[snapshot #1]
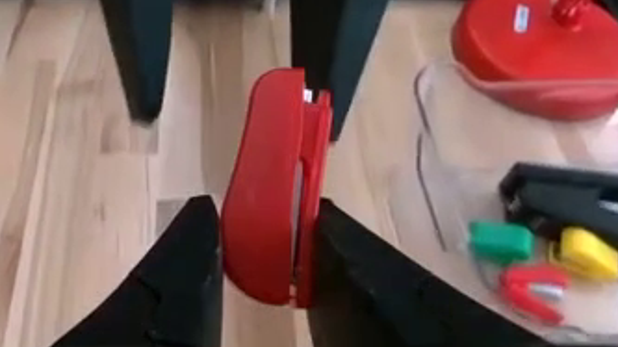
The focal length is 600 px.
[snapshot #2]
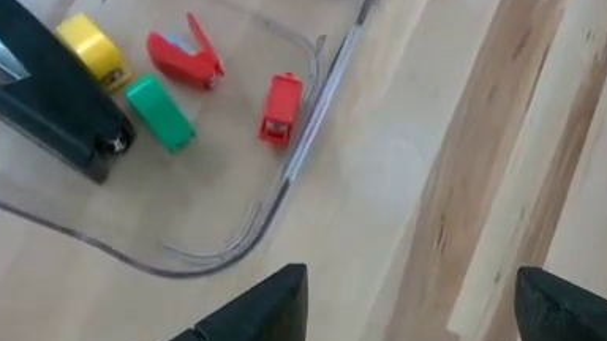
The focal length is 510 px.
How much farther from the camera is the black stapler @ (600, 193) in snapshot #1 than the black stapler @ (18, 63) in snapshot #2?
17.9 centimeters
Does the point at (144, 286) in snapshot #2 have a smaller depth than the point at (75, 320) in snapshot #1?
yes
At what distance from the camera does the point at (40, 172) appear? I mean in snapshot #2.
roughly 28.9 centimeters
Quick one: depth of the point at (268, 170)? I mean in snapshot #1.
roughly 9.8 centimeters
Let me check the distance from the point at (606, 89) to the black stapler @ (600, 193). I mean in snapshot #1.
roughly 11.7 centimeters
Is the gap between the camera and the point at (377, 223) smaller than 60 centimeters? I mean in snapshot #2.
yes
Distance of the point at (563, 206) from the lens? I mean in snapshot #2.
roughly 30.7 centimeters
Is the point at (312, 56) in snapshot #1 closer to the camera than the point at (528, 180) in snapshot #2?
yes
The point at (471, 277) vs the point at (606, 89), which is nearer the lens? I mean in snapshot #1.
the point at (471, 277)
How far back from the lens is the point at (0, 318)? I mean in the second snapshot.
roughly 27.1 centimeters
